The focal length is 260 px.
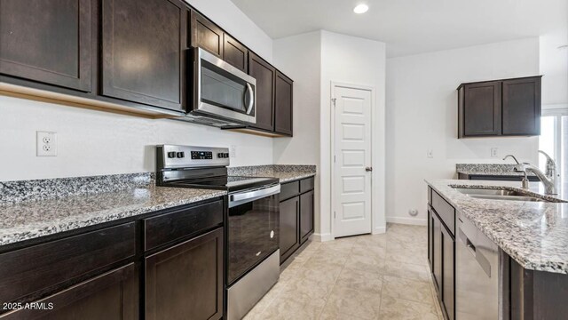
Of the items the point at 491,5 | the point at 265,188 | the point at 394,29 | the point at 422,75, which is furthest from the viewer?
the point at 422,75

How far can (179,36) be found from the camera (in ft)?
5.52

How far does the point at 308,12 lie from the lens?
116 inches

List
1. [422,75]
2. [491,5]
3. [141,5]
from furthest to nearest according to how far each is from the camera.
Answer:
[422,75]
[491,5]
[141,5]

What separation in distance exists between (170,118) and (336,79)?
224cm

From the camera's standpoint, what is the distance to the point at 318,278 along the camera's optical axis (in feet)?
7.61

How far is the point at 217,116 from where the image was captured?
1.96 m

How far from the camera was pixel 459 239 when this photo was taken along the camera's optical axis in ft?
4.16

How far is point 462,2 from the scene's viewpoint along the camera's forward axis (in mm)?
2756

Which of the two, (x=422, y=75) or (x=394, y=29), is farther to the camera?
(x=422, y=75)

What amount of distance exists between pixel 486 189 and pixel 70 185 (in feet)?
8.66

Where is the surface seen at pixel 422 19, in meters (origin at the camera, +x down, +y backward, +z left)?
(-1.65, -3.10, -1.63)

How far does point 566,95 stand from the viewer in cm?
482

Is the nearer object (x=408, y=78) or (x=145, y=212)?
(x=145, y=212)

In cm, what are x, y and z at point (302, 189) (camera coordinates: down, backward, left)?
(33, -295, -20)

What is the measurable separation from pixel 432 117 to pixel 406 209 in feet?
4.81

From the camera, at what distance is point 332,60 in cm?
341

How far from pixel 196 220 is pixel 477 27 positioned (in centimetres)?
396

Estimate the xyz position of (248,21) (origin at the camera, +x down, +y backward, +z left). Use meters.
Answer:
(-1.61, -3.08, 0.41)

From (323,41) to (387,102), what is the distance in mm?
1585

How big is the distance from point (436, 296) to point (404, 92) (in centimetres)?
311

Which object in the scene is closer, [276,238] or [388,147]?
[276,238]

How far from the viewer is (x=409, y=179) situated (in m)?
4.16
